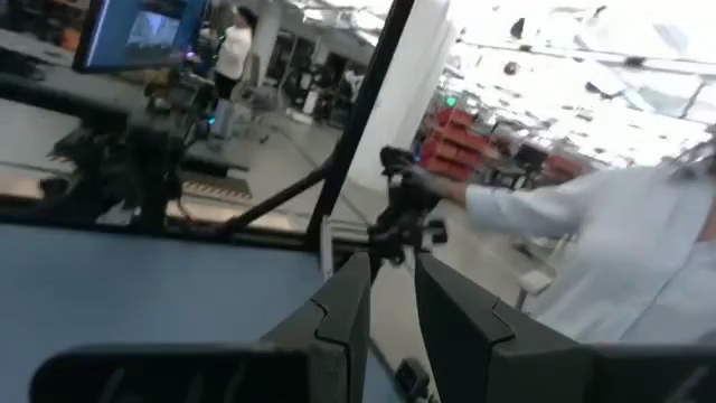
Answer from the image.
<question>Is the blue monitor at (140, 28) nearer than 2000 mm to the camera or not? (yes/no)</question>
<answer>Yes.</answer>
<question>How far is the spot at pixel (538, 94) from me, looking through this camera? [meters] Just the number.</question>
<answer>4.573</answer>
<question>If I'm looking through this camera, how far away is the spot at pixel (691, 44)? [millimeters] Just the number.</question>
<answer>3667</answer>
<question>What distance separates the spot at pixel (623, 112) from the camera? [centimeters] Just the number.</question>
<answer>408.7</answer>
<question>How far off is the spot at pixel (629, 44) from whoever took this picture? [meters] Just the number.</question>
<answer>3.977</answer>
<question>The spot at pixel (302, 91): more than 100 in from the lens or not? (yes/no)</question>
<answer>Yes.</answer>
